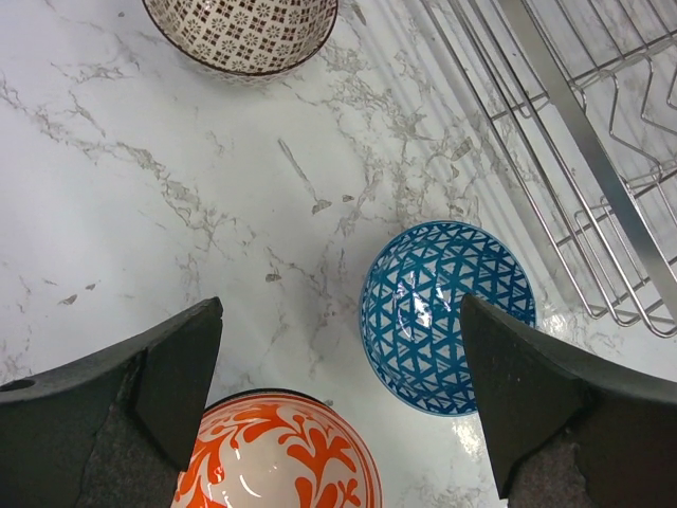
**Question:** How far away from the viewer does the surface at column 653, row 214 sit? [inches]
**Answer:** 14.6 in.

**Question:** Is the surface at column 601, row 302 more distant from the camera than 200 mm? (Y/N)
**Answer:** Y.

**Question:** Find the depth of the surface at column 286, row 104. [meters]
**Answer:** 0.306 m.

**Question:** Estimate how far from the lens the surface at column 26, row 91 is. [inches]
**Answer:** 10.5 in.

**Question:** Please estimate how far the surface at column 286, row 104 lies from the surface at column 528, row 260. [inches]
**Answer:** 8.9 in.

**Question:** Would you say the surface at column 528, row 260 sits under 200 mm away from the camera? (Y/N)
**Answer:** N.

